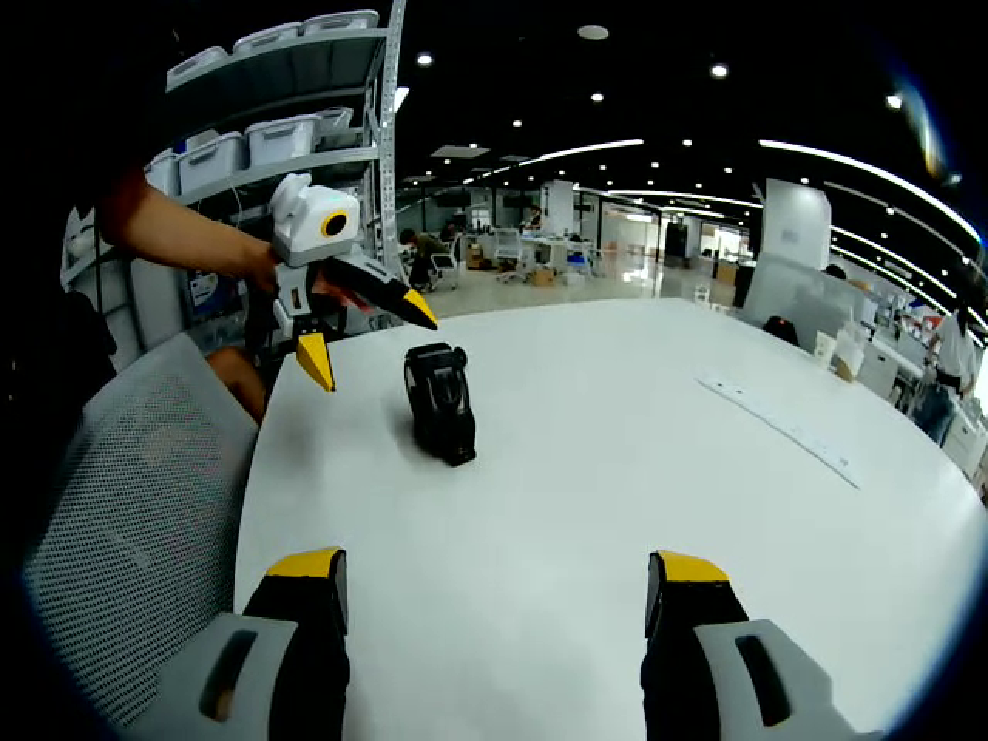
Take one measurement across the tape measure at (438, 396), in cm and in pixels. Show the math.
True size ≈ 10.8 cm
Edge pixels: (432, 345), (447, 463)
Apparent size = √((447 − 432)² + (463 − 345)²) = 119 px
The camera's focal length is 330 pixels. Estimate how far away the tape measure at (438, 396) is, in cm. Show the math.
Depth = focal length × true size ÷ apparent size = 330 × 10.8 ÷ 119 = 29.9 cm
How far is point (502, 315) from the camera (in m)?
0.685
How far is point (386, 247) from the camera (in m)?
0.992
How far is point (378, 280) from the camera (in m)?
0.275
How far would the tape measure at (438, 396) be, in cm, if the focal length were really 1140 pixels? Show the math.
Depth = focal length × true size ÷ apparent size = 1140 × 10.8 ÷ 119 = 103.5 cm
